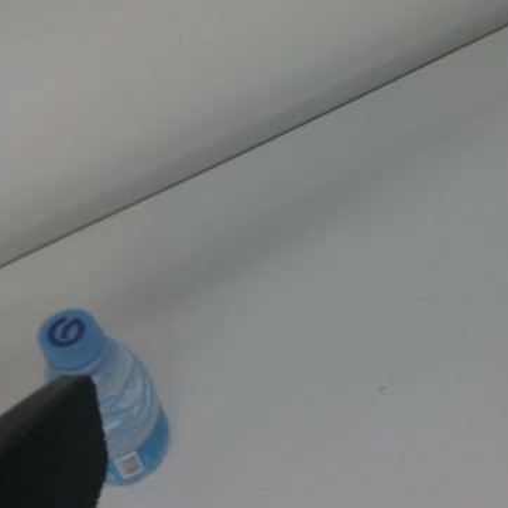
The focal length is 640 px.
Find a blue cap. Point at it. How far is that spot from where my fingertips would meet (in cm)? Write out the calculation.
Where the fingertips would meet: at (352, 410), depth: about 11.9 cm
Blue cap: at (69, 336), depth: about 35.5 cm
Ahead = object depth - fingertip depth = 35.5 - 11.9 = 23.6 cm
Right of the fingertips: about -14.9 cm
Down from the fingertips: about 1.5 cm
Total distance = sqrt(ahead^2 + right^2 + down^2) = sqrt(23.6^2 + (-14.9)^2 + 1.5^2) = 28.0 cm
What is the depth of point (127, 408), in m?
0.408
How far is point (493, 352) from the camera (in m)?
0.530
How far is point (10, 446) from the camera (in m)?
0.090
